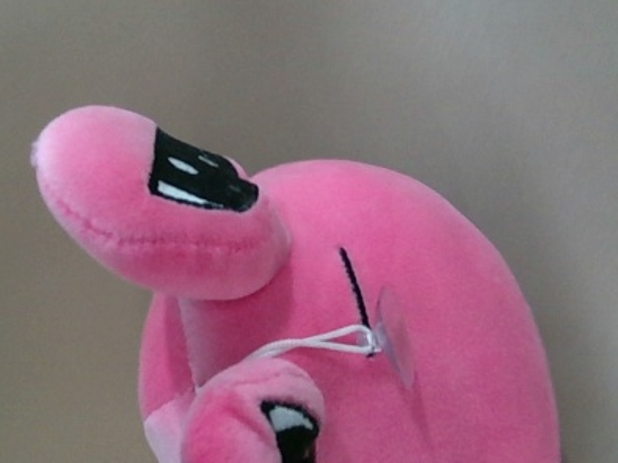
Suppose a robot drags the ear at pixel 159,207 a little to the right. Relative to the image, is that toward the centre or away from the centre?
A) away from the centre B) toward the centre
B
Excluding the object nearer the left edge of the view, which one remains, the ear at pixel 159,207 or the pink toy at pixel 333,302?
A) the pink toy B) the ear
A
